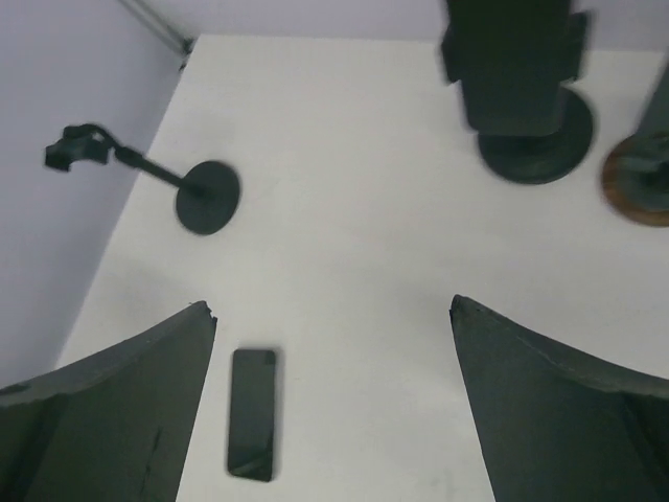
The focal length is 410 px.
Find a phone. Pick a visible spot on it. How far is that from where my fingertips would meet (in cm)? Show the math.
Where the fingertips would meet: pixel (332, 304), depth ≈ 14.9 cm
Phone: pixel (254, 365), depth ≈ 49.2 cm
Forward = object depth - fingertip depth = 49.2 - 14.9 = 34.3 cm
Right of the fingertips ≈ -9.7 cm
Down from the fingertips ≈ 11.4 cm
Total distance = √(forward² + right² + down²) = √(34.3² + (-9.7)² + 11.4²) = 37.4 cm
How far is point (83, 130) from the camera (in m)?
0.408
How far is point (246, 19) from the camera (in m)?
0.608
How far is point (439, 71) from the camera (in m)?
0.485
